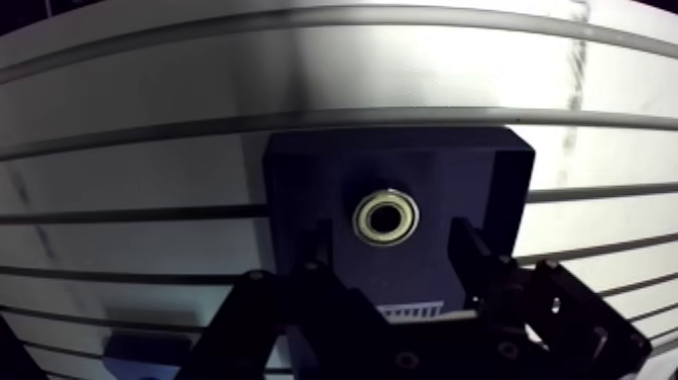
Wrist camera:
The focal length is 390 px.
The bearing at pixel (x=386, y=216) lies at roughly 0.197 m from the camera.
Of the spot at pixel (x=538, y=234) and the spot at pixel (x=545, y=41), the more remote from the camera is the spot at pixel (x=538, y=234).
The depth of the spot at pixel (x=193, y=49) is 0.167 m.
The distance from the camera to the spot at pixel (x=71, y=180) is 0.200 m.
